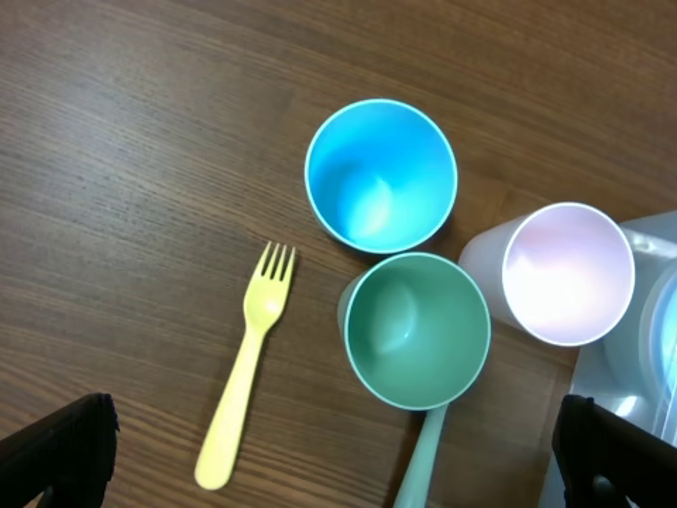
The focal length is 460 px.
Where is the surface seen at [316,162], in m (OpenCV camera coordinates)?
(-0.012, -0.049, 0.245)

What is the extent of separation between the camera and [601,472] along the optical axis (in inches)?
3.13

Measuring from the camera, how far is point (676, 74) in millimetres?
353

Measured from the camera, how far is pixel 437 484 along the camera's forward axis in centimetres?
31.2

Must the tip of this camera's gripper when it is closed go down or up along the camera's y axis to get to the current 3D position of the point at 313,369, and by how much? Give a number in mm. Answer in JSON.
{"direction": "down", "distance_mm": 42}

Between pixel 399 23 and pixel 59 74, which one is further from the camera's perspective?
pixel 399 23

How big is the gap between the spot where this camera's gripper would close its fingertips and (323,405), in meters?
0.22

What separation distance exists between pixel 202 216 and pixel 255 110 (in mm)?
78

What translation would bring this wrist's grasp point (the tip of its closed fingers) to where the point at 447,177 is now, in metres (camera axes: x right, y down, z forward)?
(0.057, -0.073, 0.140)

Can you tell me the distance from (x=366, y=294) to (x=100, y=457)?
0.735 feet

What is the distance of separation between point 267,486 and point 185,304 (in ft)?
0.42

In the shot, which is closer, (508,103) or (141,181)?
(141,181)

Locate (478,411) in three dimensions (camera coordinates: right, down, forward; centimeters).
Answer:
(9.8, 11.0, 31.9)

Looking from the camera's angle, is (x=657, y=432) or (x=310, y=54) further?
(x=310, y=54)

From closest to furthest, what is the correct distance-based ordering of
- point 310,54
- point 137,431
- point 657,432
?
point 657,432, point 137,431, point 310,54

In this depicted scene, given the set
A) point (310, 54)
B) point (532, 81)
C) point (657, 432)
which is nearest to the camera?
point (657, 432)

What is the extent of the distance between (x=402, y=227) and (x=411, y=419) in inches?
5.25

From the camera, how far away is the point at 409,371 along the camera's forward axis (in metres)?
0.27

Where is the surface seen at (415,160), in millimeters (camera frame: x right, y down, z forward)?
(44, -53, 261)

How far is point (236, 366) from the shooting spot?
0.29 metres

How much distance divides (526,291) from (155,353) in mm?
252

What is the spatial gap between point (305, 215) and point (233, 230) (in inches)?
1.89

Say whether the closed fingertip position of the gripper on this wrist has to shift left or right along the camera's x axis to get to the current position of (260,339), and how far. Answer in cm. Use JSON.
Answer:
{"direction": "left", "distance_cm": 4.9}

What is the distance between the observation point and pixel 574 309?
0.27m

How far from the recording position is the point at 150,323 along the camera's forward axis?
0.943 ft

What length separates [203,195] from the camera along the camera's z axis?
29.6 cm

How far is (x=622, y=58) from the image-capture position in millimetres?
346
